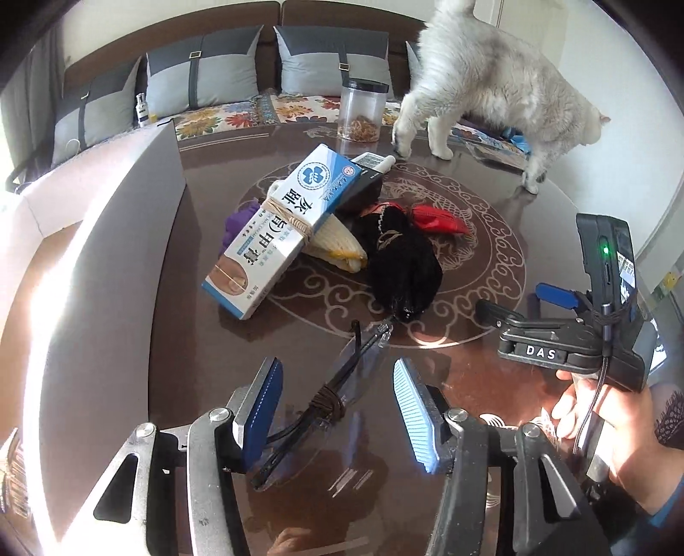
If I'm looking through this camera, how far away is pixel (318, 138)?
About 41.9 cm.
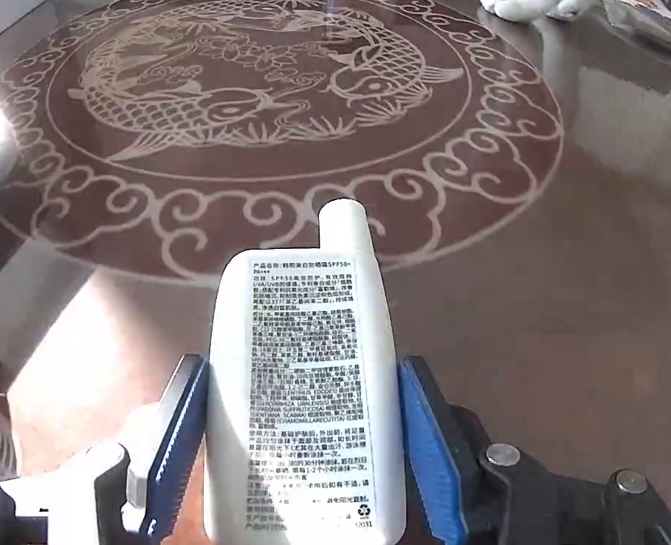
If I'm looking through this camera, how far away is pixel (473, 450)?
About 7.9 cm.
